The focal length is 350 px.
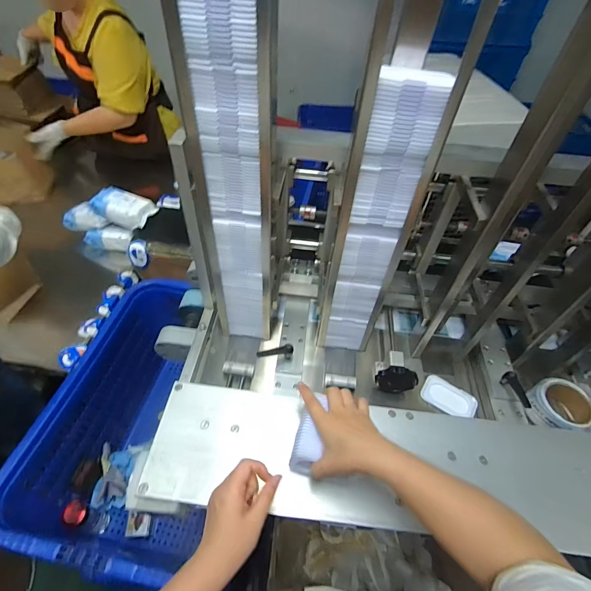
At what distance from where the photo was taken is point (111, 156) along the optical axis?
166.8 centimetres

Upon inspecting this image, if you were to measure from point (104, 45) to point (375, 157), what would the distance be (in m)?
1.207

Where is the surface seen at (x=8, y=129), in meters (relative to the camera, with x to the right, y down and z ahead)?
(-1.003, -0.579, 1.208)

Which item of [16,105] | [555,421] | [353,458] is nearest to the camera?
[353,458]

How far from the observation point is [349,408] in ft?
1.622

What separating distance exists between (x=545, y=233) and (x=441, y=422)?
32.7 centimetres

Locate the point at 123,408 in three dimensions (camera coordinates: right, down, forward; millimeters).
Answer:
(-521, 341, 1035)

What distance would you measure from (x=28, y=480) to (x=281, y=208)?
793 mm

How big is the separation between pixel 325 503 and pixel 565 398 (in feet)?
1.681

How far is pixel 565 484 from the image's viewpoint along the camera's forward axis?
1.793ft

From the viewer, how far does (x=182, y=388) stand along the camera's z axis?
1.941 ft

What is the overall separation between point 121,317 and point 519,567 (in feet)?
3.306

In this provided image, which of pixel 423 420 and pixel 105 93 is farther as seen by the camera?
pixel 105 93

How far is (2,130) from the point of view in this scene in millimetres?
1217

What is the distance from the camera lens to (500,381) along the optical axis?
0.638 meters

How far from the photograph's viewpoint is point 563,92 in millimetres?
354

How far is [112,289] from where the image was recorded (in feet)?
3.359

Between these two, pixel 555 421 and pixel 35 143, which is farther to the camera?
pixel 35 143

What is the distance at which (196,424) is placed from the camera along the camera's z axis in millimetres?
554

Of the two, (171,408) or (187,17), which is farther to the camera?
(171,408)

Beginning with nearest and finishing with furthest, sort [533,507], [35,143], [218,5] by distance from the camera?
[218,5] → [533,507] → [35,143]

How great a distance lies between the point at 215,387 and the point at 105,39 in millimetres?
1223

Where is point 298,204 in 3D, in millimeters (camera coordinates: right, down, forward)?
(5, -168, 645)
